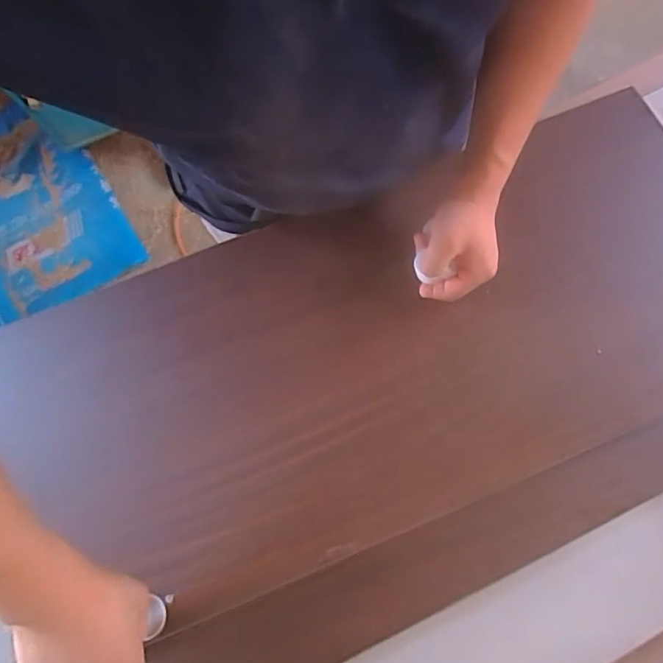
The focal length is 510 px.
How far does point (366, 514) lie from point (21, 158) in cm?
160.0

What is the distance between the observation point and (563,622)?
458 millimetres

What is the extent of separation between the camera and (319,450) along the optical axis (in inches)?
19.94

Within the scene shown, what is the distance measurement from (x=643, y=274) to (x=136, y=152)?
4.974 ft

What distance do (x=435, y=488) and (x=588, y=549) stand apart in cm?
16.5

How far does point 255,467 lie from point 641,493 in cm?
37.3

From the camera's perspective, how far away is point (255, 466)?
51.4 centimetres

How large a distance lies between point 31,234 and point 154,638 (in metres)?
1.420

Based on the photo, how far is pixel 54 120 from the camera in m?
1.328

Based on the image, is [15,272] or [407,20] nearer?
[407,20]

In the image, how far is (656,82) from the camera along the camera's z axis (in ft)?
2.128

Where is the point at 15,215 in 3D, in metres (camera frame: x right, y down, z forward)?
(-0.905, -0.338, 1.537)

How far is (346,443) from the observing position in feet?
1.653

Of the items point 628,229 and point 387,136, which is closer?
point 387,136

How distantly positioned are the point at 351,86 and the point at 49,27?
0.157 m

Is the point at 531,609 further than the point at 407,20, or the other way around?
the point at 531,609

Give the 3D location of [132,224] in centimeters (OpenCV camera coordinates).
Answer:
(-60.0, -32.9, 159.1)

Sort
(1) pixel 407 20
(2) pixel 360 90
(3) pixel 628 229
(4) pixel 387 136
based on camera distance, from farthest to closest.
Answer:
(3) pixel 628 229
(4) pixel 387 136
(2) pixel 360 90
(1) pixel 407 20

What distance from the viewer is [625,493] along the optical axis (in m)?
0.467

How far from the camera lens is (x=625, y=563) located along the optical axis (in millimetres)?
467

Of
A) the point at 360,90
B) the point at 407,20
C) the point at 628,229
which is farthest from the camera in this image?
the point at 628,229

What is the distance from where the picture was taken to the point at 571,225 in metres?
0.548

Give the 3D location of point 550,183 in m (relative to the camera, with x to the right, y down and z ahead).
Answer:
(0.252, -0.170, 0.559)
